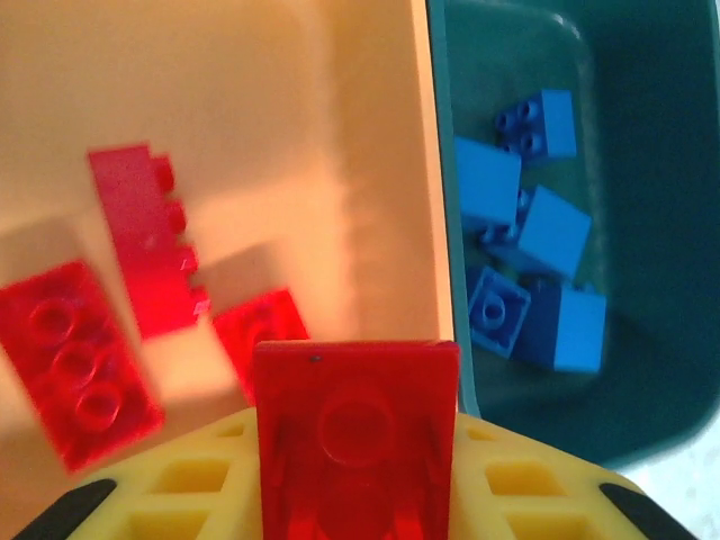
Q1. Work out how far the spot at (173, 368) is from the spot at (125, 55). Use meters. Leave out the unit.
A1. 0.123

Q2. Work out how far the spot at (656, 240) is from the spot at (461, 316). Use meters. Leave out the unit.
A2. 0.158

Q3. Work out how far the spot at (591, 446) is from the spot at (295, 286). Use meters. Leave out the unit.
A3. 0.149

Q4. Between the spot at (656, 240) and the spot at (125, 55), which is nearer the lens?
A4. spot at (125, 55)

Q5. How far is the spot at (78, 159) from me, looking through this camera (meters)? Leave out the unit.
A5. 0.163

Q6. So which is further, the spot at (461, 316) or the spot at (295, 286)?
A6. spot at (295, 286)

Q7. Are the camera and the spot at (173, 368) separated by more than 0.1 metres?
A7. Yes.

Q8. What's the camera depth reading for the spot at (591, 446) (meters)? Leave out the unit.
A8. 0.194

